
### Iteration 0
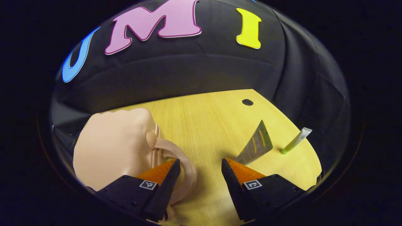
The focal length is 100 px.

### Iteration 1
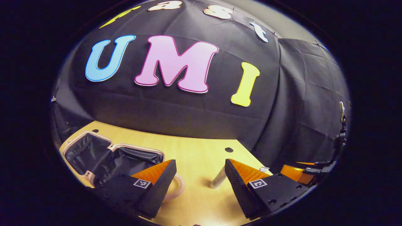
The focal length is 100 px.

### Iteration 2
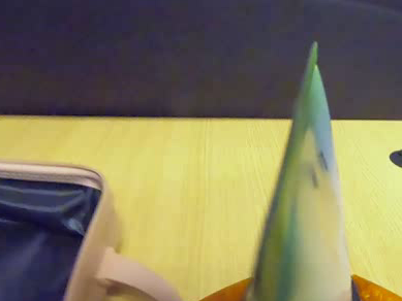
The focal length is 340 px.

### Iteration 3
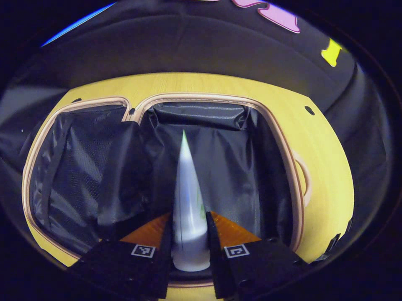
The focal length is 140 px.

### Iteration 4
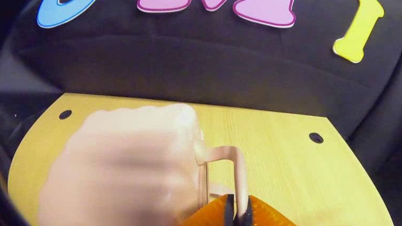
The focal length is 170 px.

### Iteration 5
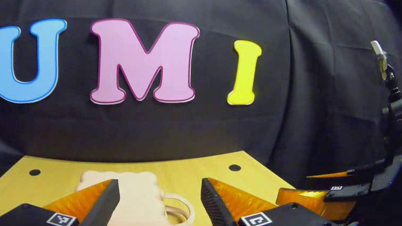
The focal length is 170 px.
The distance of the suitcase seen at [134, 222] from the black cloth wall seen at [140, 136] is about 40.4cm.
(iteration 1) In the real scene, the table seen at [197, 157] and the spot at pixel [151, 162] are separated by 22.9cm, point to point.
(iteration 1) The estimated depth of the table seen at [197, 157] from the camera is 46.1cm.
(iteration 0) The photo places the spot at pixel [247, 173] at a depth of 8.7cm.
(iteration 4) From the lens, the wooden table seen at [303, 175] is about 34.7cm away.
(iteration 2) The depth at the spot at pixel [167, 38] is 41.7cm.
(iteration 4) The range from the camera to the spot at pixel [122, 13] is 30.1cm.
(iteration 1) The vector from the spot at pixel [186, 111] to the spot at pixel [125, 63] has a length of 44.2cm.
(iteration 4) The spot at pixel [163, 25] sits 33.6cm from the camera.
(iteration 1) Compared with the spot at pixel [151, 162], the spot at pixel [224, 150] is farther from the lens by 22.3cm.
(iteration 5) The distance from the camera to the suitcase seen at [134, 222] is 24.0cm.
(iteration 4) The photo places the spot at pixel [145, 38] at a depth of 36.1cm.
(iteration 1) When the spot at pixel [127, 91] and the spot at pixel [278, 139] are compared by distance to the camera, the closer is the spot at pixel [127, 91].
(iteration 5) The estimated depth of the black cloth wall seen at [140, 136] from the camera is 60.4cm.
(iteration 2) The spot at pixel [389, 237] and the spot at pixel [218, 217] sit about 17.8cm from each other.
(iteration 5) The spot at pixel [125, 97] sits 50.7cm from the camera.
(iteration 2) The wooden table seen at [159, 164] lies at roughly 42.5cm from the camera.
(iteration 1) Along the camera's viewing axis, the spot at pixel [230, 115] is 59.4cm out.
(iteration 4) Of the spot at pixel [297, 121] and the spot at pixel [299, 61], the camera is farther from the spot at pixel [297, 121].
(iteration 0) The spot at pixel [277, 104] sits 59.0cm from the camera.
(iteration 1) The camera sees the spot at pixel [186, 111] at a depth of 52.7cm.
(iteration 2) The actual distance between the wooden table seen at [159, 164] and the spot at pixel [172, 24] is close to 20.4cm.
